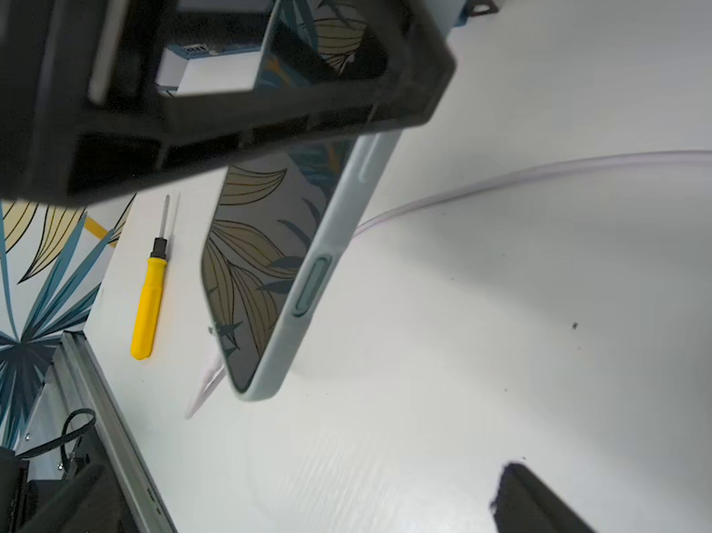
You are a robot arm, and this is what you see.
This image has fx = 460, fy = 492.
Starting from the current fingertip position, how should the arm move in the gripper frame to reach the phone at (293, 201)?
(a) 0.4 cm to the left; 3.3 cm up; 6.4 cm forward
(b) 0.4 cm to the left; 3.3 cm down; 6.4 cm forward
a
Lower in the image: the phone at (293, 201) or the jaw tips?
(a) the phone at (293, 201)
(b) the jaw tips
b
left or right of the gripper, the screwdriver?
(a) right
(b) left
b
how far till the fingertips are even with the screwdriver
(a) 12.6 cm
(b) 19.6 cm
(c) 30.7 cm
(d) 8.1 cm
c
